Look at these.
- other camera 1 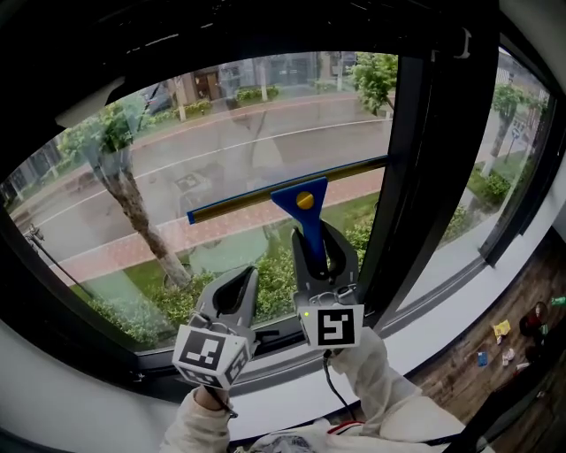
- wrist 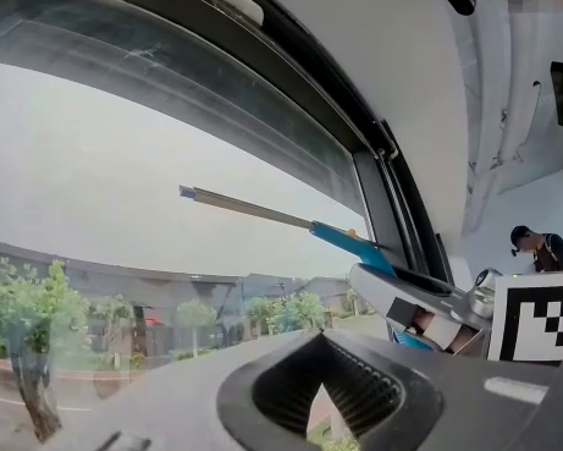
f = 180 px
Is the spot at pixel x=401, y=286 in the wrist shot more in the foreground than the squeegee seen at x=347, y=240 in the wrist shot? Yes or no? Yes
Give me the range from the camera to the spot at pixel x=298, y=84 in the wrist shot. 291 millimetres
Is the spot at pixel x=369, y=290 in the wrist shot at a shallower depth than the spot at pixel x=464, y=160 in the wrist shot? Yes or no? Yes
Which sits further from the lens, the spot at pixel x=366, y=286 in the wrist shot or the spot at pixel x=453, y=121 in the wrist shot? The spot at pixel x=453, y=121 in the wrist shot
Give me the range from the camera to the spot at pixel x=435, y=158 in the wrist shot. 556 millimetres
